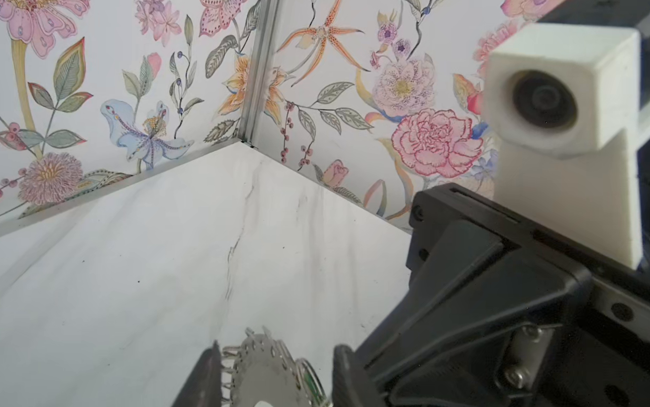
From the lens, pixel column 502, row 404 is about 149 mm away.
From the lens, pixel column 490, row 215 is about 164 mm away.
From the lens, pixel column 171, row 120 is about 643 mm away.
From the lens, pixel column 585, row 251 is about 147 mm away.
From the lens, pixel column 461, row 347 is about 129 mm away.
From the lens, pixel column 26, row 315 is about 351 mm away.
